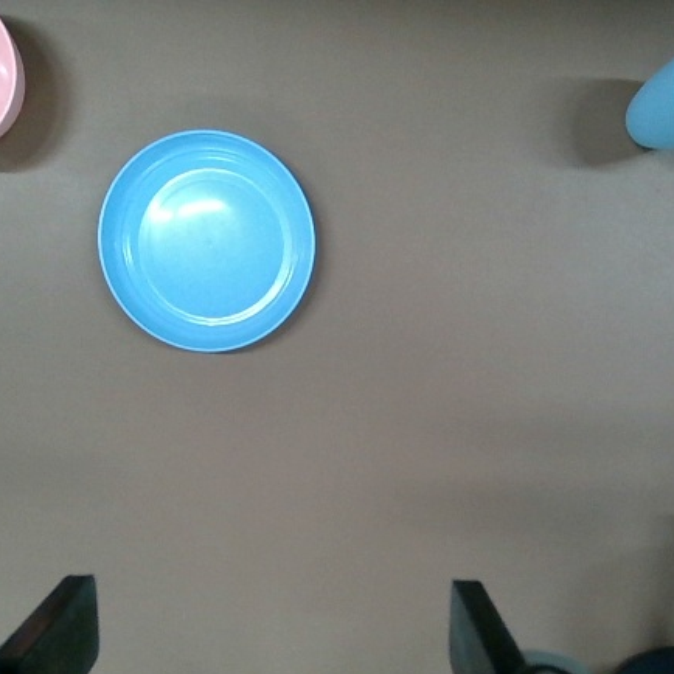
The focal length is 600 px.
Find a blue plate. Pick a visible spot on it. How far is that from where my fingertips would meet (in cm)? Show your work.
Where the fingertips would meet: at (279, 594), depth ≈ 16.4 cm
Blue plate: at (207, 232), depth ≈ 56.2 cm
Forward = object depth - fingertip depth = 56.2 - 16.4 = 39.8 cm
Right of the fingertips ≈ -9.4 cm
Down from the fingertips ≈ -19.3 cm
Straight-line distance = √(forward² + right² + down²) = √(39.8² + (-9.4)² + (-19.3)²) = 45.2 cm
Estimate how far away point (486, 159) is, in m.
0.553
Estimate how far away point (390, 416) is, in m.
0.596
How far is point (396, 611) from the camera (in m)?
0.631
